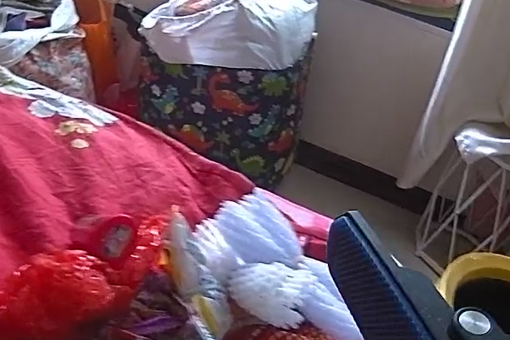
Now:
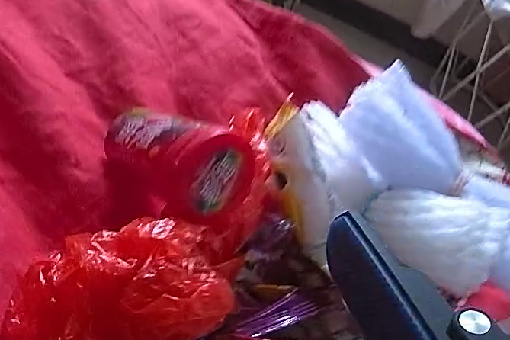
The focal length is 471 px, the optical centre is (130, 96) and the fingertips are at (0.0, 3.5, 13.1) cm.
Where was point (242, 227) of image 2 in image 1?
[133, 271]
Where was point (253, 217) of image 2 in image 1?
[141, 268]
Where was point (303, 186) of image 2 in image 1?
[180, 258]
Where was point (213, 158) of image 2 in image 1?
[113, 228]
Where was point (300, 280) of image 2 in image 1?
[171, 309]
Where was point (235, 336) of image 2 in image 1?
[122, 331]
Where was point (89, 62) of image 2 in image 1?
[70, 188]
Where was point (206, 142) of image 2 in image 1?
[109, 222]
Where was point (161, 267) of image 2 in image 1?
[73, 268]
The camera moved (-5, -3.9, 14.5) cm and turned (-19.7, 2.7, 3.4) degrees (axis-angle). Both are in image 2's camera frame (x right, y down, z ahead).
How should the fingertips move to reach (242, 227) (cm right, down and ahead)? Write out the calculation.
Same point in image 1: (133, 271)
Lens distortion: small
With the camera's turn undone = (133, 271) rotated by (19.7, -2.7, -3.4) degrees = (116, 102)
Disparity in x = 116 - 242 = -126 px
Pixels from centre = 116 - 130 = -14 px
Depth = (focal length * move right - pixels from centre * move ahead) / disparity = (471 * (-5) - (-14) * 14.5) / (-126) = (-2355 - (-203)) / (-126) = -2152 / (-126) = 17.1 cm
Right of the camera: about 4.3 cm
Down from the camera: about 5.0 cm
From the fingertips = (right, down, depth) - fingertips = (4.3, 5.0, 17.1) - (0.0, 3.5, 13.1) = (4.3, 1.5, 4.0) cm
Between the fingers? no
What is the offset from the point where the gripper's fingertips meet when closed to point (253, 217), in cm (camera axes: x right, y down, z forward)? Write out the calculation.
Same point in image 1: (141, 268)
Lens distortion: small
With the camera's turn undone = (141, 268) rotated by (19.7, -2.7, -3.4) degrees = (124, 99)
Disparity in x = 124 - 253 = -129 px
Pixels from centre = 124 - 130 = -6 px
Depth = (focal length * move right - pixels from centre * move ahead) / disparity = (471 * (-5) - (-6) * 14.5) / (-129) = (-2355 - (-87)) / (-129) = -2268 / (-129) = 17.6 cm
Right of the camera: about 4.8 cm
Down from the camera: about 4.8 cm
From the fingertips = (right, down, depth) - fingertips = (4.8, 4.8, 17.6) - (0.0, 3.5, 13.1) = (4.8, 1.3, 4.5) cm
Between the fingers? no
